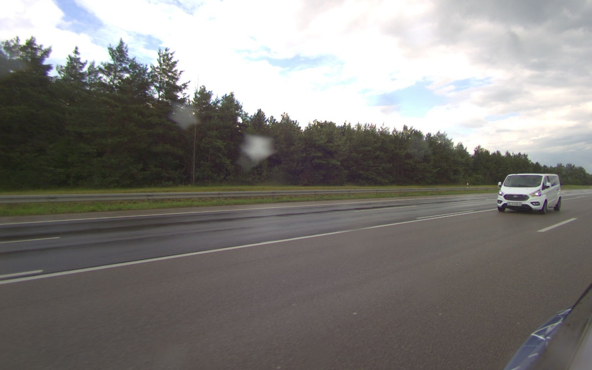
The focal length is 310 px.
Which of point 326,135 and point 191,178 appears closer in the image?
point 191,178

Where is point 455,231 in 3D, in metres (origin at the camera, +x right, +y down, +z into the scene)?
(4.77, 1.33, 9.33)

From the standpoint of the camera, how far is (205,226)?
977 cm

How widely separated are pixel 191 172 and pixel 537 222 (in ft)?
87.9

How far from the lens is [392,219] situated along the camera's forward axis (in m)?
12.2

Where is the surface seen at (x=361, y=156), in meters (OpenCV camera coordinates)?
(8.82, -3.72, 41.53)

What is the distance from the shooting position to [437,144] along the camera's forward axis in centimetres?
5560

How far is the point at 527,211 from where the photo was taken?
15.8m

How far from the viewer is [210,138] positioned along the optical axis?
2717 centimetres

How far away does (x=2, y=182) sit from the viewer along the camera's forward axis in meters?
19.8

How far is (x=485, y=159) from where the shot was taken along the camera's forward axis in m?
72.9

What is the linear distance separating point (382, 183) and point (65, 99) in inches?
1492

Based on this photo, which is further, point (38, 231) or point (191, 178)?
point (191, 178)

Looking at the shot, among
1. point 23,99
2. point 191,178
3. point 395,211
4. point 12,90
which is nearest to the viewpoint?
point 395,211

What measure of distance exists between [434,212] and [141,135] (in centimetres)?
2102

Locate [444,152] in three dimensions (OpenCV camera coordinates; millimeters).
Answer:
(26243, -5563, 55184)

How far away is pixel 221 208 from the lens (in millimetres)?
15969

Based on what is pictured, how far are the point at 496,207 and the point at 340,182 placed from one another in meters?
22.1

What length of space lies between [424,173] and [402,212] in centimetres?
3544

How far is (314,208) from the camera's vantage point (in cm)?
1597

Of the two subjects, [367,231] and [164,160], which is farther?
[164,160]

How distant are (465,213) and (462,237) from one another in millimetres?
7136

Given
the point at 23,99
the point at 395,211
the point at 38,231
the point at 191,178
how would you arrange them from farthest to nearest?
the point at 191,178, the point at 23,99, the point at 395,211, the point at 38,231
